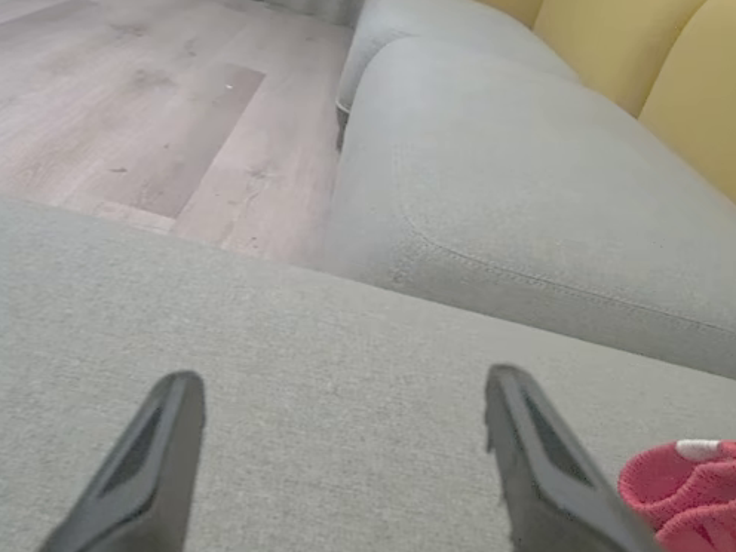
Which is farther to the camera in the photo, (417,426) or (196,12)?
(196,12)

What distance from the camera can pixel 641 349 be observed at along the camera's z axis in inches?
26.91

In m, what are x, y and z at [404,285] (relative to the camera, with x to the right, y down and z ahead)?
(0.033, 0.010, 0.676)

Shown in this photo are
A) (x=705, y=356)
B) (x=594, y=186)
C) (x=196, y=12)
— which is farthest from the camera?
(x=196, y=12)

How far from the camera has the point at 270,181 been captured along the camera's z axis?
159.6 cm

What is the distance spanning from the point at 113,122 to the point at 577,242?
1240 mm

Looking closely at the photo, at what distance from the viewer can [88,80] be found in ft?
6.027

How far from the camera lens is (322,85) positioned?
2519mm

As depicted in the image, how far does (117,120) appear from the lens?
164.1cm

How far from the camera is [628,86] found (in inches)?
68.77

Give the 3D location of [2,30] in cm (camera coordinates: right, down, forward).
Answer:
(-101.5, -68.2, 200.6)

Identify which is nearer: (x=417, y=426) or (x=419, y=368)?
(x=417, y=426)

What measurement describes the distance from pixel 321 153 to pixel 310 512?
1649mm

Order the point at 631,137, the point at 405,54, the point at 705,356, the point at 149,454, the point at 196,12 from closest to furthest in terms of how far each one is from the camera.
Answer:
the point at 149,454, the point at 705,356, the point at 631,137, the point at 405,54, the point at 196,12

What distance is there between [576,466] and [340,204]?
0.915 m

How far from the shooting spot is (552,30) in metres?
2.483

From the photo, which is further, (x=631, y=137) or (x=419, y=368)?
(x=631, y=137)

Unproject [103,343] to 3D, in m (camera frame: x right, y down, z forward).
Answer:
(-0.121, 0.031, 0.324)

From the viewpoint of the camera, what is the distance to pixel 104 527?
0.074 m

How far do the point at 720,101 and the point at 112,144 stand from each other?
1.188 metres

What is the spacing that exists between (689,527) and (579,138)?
883 mm

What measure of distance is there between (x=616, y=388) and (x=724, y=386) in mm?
109

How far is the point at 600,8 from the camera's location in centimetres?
210.1
